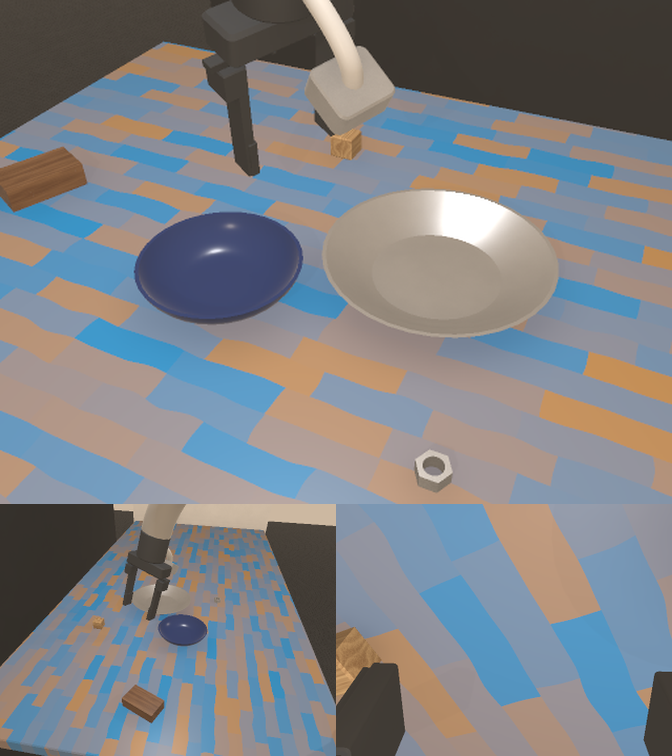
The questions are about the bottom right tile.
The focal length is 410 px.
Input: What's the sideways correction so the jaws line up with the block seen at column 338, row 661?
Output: Approximately 8.4 cm to the left.
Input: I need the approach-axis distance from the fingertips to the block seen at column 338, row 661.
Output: 6.1 cm forward.
